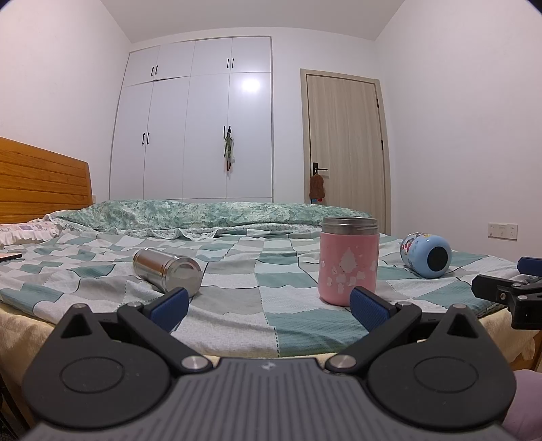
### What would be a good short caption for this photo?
A robot gripper faces a bed with three cup-like objects on it in a white-walled bedroom.

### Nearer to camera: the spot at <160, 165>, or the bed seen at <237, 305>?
The bed seen at <237, 305>

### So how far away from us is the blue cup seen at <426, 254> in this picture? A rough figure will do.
387 mm

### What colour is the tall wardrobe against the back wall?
The wardrobe is white.

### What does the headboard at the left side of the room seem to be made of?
It seems to be made of wood.

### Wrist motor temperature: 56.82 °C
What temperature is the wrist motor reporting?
The wrist motor is reporting 56.82 °C.

